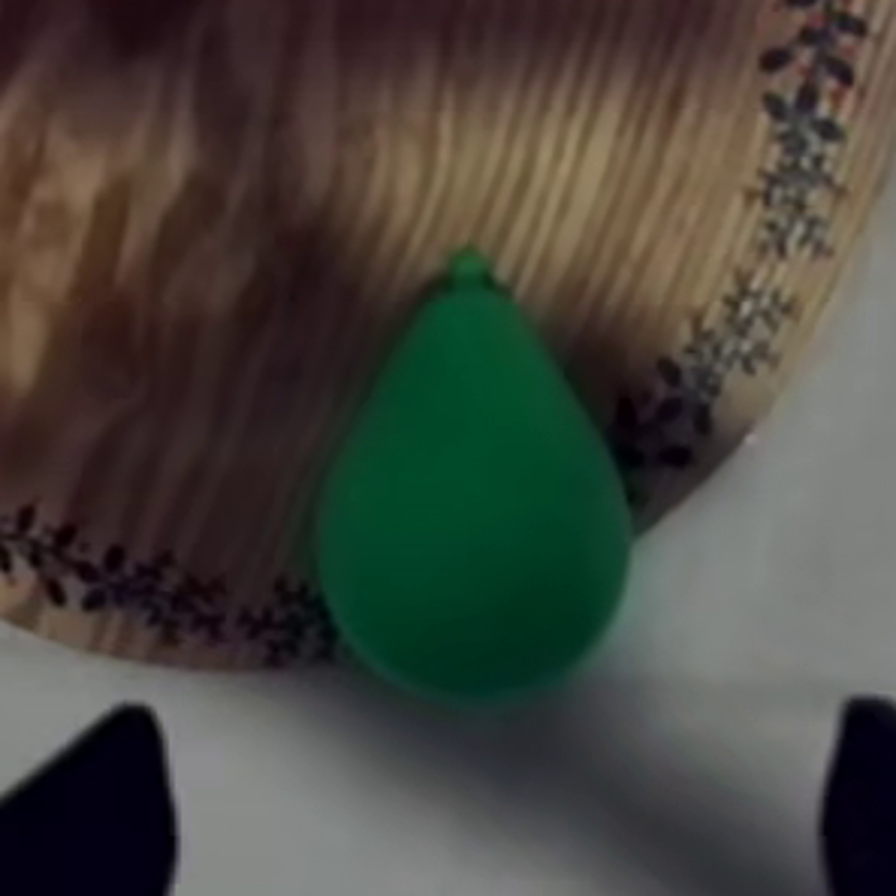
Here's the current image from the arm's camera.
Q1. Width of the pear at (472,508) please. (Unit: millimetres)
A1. Around 59 millimetres, I'd say.

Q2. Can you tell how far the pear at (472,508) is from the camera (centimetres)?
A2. Maybe 20.3 centimetres.

